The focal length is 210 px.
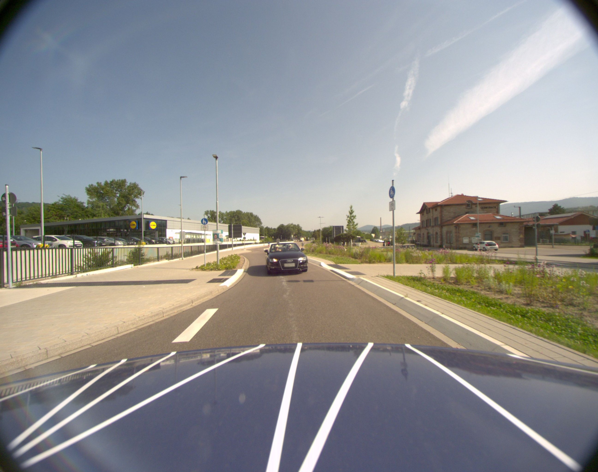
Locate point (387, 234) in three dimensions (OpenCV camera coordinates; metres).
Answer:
(10.21, -0.42, 24.59)

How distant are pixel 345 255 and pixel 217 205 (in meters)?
9.45

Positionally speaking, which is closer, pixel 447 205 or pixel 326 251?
pixel 326 251

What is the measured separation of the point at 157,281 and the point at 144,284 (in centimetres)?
65

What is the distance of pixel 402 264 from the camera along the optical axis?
1214 cm

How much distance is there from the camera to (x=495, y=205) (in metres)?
39.3

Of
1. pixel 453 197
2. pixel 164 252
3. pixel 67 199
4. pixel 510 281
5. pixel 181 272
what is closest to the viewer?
pixel 510 281

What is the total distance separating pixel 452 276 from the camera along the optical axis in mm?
7229

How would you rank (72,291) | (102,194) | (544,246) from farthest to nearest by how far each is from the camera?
(102,194), (544,246), (72,291)

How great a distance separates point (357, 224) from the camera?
3180 cm

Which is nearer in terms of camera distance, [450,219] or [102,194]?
[450,219]

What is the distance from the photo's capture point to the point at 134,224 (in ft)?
156

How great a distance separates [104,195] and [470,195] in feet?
370

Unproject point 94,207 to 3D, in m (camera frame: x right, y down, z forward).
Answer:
(-75.04, -11.40, 76.74)

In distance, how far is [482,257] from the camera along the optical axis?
13237 mm

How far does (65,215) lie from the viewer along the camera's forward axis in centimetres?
7034

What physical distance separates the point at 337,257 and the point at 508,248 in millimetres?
33091

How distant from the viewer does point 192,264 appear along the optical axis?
52.9 ft

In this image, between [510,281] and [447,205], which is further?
[447,205]

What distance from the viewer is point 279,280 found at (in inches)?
329

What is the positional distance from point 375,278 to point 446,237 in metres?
41.1

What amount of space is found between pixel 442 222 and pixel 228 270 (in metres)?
44.5

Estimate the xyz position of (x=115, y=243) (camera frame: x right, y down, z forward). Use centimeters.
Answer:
(-2092, 57, 2374)
